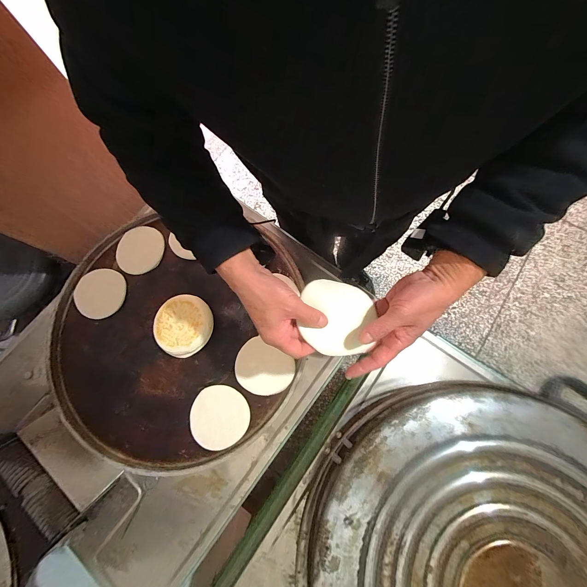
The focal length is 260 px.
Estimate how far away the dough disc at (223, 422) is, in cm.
50.8
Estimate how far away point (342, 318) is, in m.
0.354
